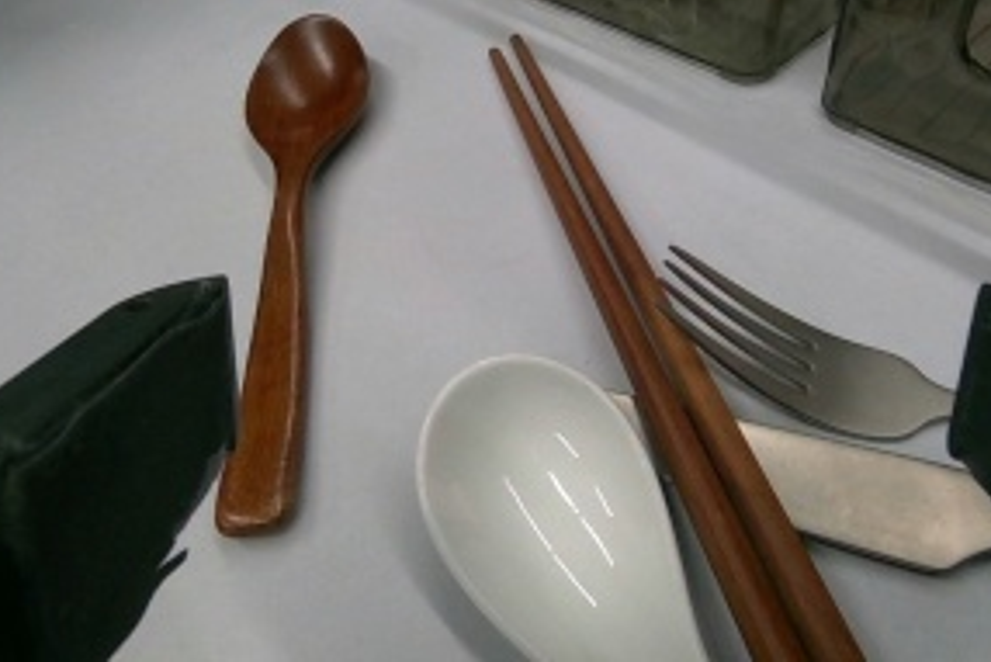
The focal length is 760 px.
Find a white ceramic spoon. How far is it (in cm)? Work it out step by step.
Position in the image: (545, 507)
Opposite edges: (437, 549), (658, 492)
Apparent size = √((658 - 437)² + (549 - 492)²) = 228 px
Actual size ≈ 4.1 cm
Depth = focal length × actual size / apparent size = 760 × 4.1 / 228 = 13.7 cm
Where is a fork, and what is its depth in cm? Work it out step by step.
Position in the image: (850, 389)
Opposite edges: (674, 300), (925, 425)
Apparent size = √((925 - 674)² + (425 - 300)²) = 280 px
Actual size ≈ 5.8 cm
Depth = focal length × actual size / apparent size = 760 × 5.8 / 280 = 15.7 cm
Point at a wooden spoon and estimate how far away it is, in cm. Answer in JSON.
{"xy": [310, 81], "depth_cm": 24.0}
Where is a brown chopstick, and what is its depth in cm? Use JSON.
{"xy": [809, 601], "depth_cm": 11.9}
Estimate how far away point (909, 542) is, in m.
0.13
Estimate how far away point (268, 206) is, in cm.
22.8
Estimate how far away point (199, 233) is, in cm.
22.3
